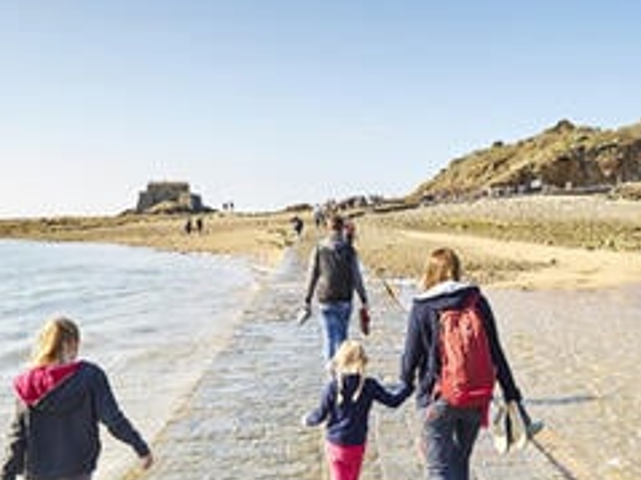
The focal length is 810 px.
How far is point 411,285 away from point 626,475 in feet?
53.2

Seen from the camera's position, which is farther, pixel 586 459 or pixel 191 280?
pixel 191 280

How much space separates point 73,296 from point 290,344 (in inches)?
645

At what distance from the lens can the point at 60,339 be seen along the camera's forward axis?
4.68 metres

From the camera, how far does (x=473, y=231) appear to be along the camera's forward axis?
44406mm

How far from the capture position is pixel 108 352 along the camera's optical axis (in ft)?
53.5

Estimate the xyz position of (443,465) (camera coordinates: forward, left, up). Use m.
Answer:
(4.80, -0.76, -1.34)

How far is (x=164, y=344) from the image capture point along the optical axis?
17075mm

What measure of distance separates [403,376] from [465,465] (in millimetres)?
648

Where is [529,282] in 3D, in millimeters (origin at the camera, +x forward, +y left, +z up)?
(23064, -6217, -1301)

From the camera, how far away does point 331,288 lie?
9.33 m

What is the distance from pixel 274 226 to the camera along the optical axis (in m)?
67.2

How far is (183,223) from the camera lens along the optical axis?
261 ft

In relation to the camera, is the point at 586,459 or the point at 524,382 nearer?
the point at 586,459

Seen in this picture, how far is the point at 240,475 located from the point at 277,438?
3.55 ft

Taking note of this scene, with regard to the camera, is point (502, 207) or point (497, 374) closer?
point (497, 374)

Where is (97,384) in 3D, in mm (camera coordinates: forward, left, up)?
(4755, 1136, -778)

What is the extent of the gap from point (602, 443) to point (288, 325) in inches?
312

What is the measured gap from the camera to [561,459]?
772 cm

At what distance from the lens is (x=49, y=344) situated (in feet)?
15.3

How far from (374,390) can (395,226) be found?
154ft

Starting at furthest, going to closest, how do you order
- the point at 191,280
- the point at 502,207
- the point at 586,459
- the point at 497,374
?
1. the point at 502,207
2. the point at 191,280
3. the point at 586,459
4. the point at 497,374

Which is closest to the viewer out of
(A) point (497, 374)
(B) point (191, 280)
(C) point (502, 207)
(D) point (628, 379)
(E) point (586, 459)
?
(A) point (497, 374)
